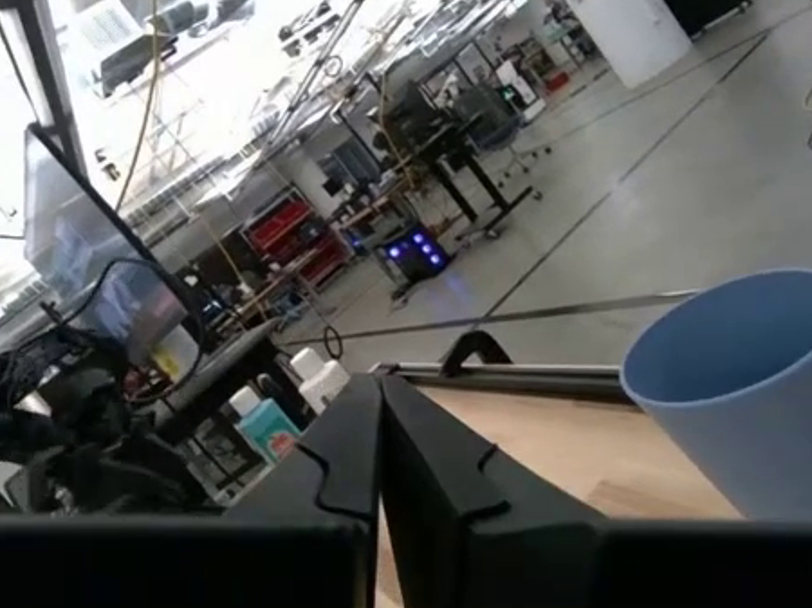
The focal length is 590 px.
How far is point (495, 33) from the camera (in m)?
5.318
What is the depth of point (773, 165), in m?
2.670
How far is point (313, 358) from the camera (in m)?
0.592
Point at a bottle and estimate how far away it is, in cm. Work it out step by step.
Pixel: (325, 377)
Edge pixels: (300, 392), (333, 359)
Span in pixels = √((333 - 300)² + (392 - 359)²) = 47 px
Physical span ≈ 4.7 cm
Depth = focal length · physical span / span in pixels = 590 · 4.7 / 47 = 59.0 cm
